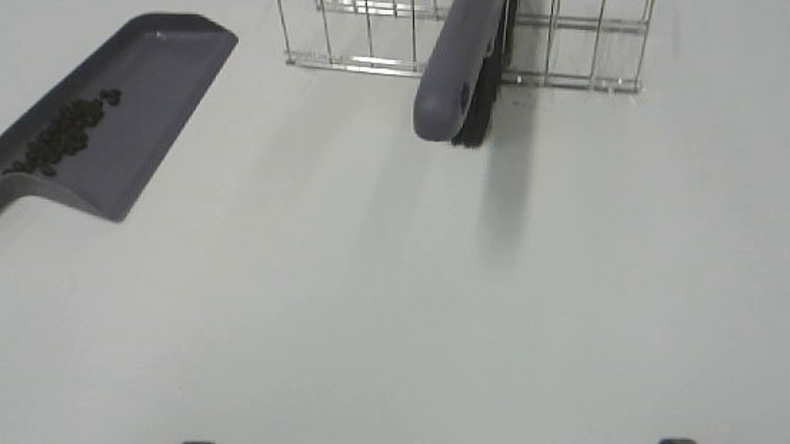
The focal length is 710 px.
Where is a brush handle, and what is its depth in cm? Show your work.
Position in the image: (472, 23)
Endpoints: (433, 51), (478, 68)
Apparent size = sqrt((478 - 433)**2 + (68 - 51)**2) = 48 px
True size ~ 2.7 cm
Distance = focal length * true size / apparent size = 710 * 2.7 / 48 = 39.9 cm
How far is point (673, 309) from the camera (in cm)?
46.7
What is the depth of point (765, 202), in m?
0.514
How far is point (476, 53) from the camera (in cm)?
40.8
